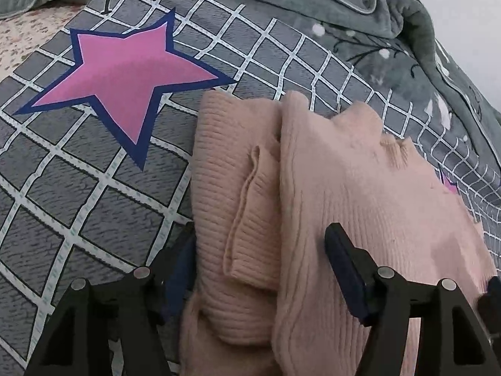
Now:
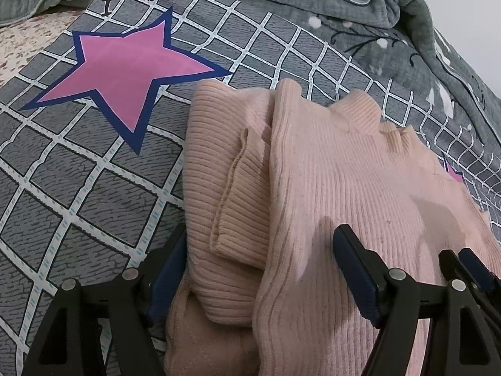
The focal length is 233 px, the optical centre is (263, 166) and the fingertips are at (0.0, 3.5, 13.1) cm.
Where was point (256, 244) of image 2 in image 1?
[270, 268]
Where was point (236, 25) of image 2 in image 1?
[239, 30]
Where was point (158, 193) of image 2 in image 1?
[164, 213]
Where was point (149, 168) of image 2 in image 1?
[154, 185]
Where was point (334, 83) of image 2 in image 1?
[336, 93]
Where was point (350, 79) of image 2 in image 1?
[351, 89]
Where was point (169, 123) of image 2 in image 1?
[173, 134]
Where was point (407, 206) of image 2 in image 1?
[407, 220]
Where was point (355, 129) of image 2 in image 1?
[358, 142]
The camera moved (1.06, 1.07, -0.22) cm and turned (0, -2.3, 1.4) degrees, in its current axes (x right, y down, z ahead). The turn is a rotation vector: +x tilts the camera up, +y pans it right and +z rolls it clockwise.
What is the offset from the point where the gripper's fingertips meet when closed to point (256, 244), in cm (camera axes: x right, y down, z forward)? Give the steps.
Same point in image 1: (270, 268)
Lens distortion: small
Without the rotation = (270, 268) rotated by (0, 2.3, -1.4) degrees = (282, 268)
Disparity in x = 282 − 256 = 26 px
Pixels from centre = 282 − 263 = 19 px
Depth = (focal length × move right − pixels from centre × move ahead) / disparity = (233 × 1.06 − 19 × (-0.22)) / 26 = (246.98 − (-4.18)) / 26 = 251.16 / 26 = 9.7 cm
Right of the camera = (x − centre x) × depth / focal length = (256 − 263) × 9.7 / 233 = -0.3 cm
Down from the camera = (y − centre y) × depth / focal length = (244 − 166) × 9.7 / 233 = 3.2 cm
Offset = (right, down, depth) − fingertips = (-0.3, 3.2, 9.7) − (0.0, 3.5, 13.1) = (-0.3, -0.3, -3.4) cm
Is that point where the fingertips would close? maybe
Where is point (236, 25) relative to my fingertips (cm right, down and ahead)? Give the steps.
Same point in image 1: (239, 30)
Lens distortion: too large to triangulate
Estimated depth ≈ 23.3 cm
Right of the camera ≈ -3.2 cm
Down from the camera ≈ -16.4 cm
Offset = (right, down, depth) − fingertips = (-3.2, -16.4, 23.3) − (0.0, 3.5, 13.1) = (-3.2, -19.9, 10.2) cm
Is that point where the fingertips would close? no
